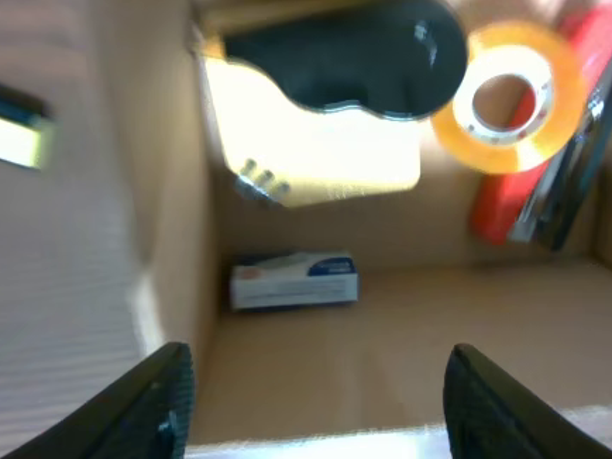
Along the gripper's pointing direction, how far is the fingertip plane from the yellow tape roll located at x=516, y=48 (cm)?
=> 10.6 cm along the approach axis.
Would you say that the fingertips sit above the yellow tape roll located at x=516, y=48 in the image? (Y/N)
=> N.
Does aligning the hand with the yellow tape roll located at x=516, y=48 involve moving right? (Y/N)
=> Y
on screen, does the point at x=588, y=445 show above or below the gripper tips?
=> In the camera image, the point at x=588, y=445 is below the gripper tips.
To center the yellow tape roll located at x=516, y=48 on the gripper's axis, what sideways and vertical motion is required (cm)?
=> Go 7.5 cm right and 5.1 cm up.
